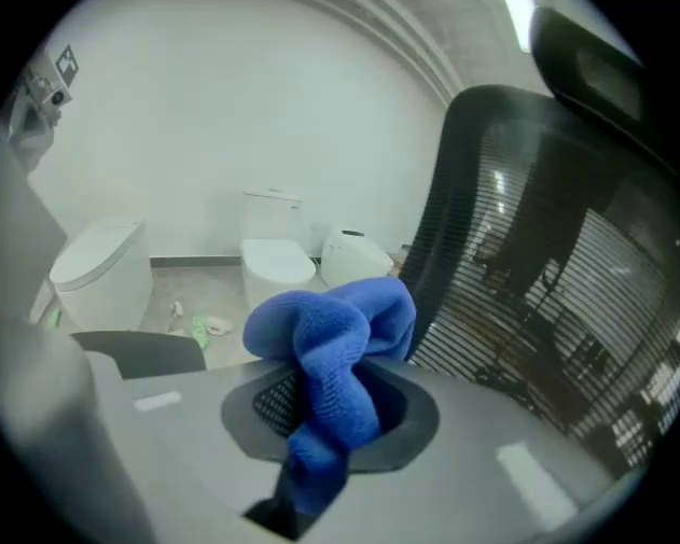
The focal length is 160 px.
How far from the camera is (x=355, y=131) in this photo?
1264mm

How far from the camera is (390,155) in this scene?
62.69 inches

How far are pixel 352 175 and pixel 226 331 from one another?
169.5cm

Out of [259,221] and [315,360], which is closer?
[315,360]

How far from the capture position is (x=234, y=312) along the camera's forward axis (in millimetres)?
953

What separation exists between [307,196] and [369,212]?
0.801 metres

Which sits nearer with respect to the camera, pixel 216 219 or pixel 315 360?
pixel 315 360

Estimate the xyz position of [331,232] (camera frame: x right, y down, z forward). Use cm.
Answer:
(-8.0, -37.1, 149.0)

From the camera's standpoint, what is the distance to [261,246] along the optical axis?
88.7 cm

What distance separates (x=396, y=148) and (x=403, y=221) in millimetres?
1042

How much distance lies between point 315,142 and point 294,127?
21.4 cm

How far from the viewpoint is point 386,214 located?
2049 mm

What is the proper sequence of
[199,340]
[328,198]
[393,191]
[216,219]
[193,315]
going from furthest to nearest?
[393,191] → [328,198] → [216,219] → [193,315] → [199,340]

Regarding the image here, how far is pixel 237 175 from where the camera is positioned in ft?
3.292

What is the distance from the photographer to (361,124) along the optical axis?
4.082 ft

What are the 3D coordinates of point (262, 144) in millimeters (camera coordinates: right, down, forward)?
(-583, -966, 978)

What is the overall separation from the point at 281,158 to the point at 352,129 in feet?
2.429

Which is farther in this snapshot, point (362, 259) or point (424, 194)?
point (424, 194)

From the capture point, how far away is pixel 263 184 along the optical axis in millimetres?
1149

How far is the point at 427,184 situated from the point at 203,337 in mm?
3050

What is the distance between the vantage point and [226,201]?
1.063m

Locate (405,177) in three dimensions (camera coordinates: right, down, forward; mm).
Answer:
(858, -1227, 1868)

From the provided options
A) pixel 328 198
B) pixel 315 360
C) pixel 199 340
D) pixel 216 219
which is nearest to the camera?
pixel 315 360
